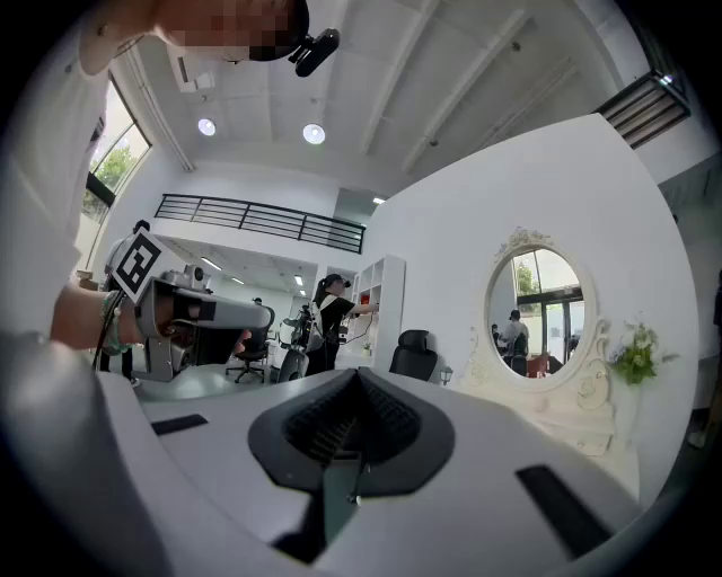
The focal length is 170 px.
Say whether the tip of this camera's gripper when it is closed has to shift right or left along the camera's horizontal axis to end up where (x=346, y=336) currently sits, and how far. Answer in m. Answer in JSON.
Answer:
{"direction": "left", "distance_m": 0.222}

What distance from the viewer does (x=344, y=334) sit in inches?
95.13

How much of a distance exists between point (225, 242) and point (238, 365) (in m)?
2.466

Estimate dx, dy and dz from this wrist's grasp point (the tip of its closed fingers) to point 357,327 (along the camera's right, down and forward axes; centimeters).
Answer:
(-6.9, 45.8, 192.8)

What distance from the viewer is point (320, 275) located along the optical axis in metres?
3.351

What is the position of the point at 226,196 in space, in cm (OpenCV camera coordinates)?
(-323.0, -209.5, 312.1)

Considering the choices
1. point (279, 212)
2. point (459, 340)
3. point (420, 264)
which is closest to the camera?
point (459, 340)

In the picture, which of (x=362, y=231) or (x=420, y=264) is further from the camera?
(x=362, y=231)

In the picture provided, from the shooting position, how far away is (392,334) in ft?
5.096

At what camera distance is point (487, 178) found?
831 mm

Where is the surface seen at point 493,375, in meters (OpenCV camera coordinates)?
(0.603, 0.420, 0.624)

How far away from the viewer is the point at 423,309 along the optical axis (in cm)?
133.4

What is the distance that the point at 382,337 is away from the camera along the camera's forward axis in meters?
1.524

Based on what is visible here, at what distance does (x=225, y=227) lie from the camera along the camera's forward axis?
3.006m

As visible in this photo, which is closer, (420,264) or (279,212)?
(420,264)

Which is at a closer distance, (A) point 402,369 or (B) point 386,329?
(A) point 402,369

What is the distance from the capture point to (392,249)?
2124mm

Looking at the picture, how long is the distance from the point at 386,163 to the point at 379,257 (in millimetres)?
3142

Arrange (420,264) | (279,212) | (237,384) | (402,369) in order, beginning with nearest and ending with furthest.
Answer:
(402,369) < (420,264) < (237,384) < (279,212)

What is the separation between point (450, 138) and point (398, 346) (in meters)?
4.474

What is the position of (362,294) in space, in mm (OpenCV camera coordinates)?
(-7, 115, 2093)

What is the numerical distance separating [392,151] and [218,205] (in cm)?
426.5

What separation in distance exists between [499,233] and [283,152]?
4.827m

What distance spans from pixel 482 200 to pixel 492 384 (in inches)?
40.71

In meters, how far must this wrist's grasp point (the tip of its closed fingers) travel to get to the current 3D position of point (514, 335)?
0.884

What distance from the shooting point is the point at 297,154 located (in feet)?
11.348

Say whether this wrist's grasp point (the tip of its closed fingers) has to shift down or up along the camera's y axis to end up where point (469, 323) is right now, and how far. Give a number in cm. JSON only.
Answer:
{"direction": "down", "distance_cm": 17.3}
